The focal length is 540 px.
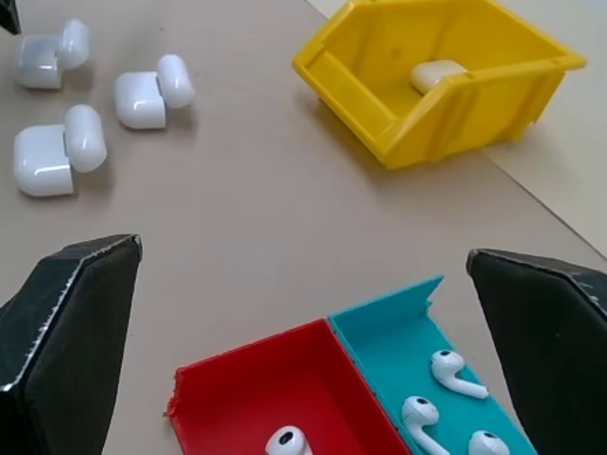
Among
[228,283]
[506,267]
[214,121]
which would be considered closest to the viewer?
[506,267]

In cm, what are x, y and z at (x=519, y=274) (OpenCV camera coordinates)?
(3.3, 0.7, 8.5)

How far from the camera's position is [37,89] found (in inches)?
14.39

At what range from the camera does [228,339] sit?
258 millimetres

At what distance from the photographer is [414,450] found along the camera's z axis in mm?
209

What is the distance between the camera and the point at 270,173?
0.351 meters

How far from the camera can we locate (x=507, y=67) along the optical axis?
1.205 ft

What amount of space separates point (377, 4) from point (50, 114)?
0.809 ft

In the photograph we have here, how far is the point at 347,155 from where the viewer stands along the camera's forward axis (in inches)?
14.99

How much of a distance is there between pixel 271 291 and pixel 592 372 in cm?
22.2

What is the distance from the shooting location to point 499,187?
39.3 cm

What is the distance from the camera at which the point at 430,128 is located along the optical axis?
0.354 meters

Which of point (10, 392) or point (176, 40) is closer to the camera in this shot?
point (10, 392)

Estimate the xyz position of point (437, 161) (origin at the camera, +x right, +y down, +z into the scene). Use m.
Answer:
(0.097, -0.048, 0.399)

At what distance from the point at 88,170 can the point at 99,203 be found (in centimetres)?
2.0

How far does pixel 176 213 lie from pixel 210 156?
0.057m

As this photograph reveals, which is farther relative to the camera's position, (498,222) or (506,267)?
(498,222)

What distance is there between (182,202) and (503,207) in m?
0.215

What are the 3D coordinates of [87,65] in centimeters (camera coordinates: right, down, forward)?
(-16.3, -12.2, 39.7)

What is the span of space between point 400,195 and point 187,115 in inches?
6.19

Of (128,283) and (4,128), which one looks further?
(4,128)

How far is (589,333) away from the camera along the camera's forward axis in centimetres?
7.0

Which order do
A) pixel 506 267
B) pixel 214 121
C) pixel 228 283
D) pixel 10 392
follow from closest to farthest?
pixel 10 392, pixel 506 267, pixel 228 283, pixel 214 121
